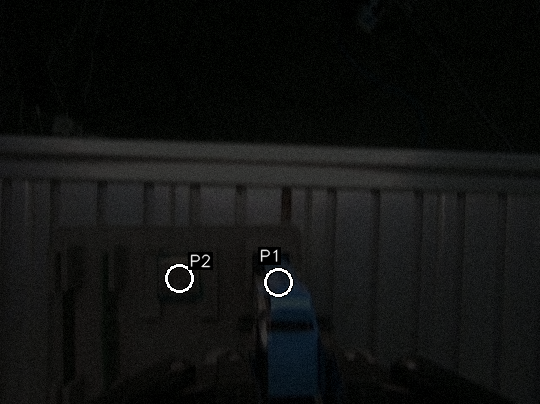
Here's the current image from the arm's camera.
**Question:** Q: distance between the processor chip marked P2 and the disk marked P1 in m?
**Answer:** roughly 0.126 metres

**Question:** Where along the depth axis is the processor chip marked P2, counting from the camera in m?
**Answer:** roughly 0.269 metres

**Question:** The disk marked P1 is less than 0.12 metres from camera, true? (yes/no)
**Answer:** no

